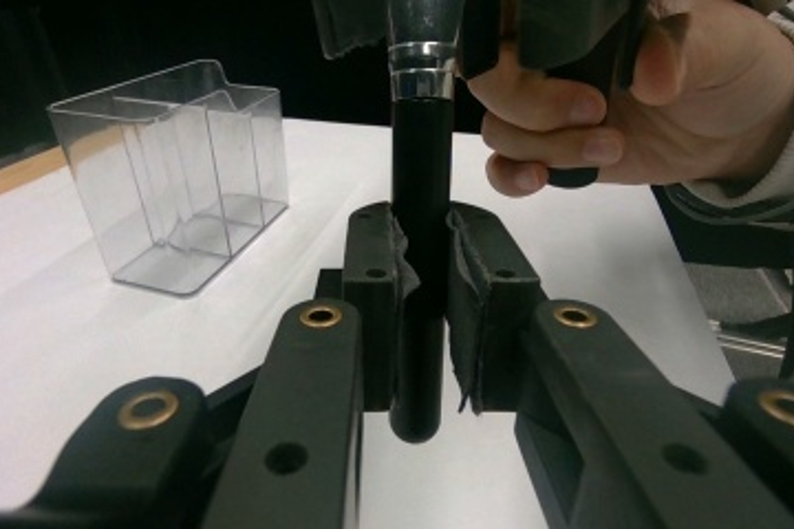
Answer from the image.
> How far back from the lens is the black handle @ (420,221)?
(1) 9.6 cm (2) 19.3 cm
1
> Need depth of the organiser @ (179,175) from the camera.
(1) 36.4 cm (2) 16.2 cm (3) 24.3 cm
3
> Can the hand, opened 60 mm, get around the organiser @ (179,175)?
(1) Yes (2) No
2
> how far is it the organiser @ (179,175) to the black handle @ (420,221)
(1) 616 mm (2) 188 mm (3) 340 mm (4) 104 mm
2
